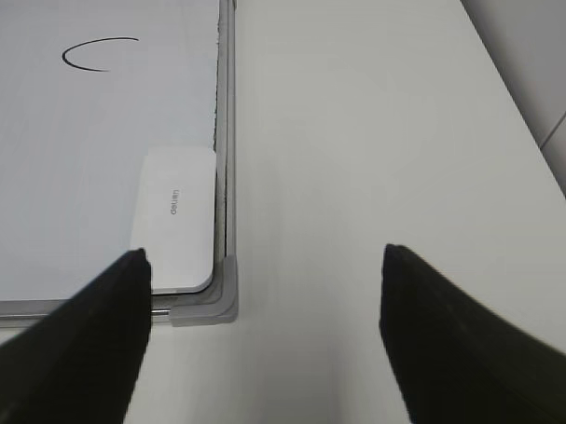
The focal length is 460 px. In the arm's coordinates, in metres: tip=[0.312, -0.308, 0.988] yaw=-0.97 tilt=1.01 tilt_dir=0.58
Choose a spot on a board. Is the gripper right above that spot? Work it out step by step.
Board: pixel (81, 163)
Going straight down, the gripper lands at: (247, 404)
Error right in the image ≈ -0.151 m
Error up in the image ≈ 0.202 m
Image right, in the arm's axes = (cos(yaw), sin(yaw)) = (cos(-0.97), sin(-0.97)) = (0.565, -0.825)
Image up, in the arm's axes = (-sin(yaw), cos(yaw)) = (0.825, 0.565)
Move = error right × image right + error up × image up = -0.151 × (0.565, -0.825) + 0.202 × (0.825, 0.565) = (0.081, 0.239) m
Goal = tip + move = (0.312, -0.308) + (0.081, 0.239) = (0.393, -0.069) m
Distance to move = √(0.081² + 0.239²) = 0.252 m
Lined up (within 0.02 m)? 0.252 ≥ 0.02, so no
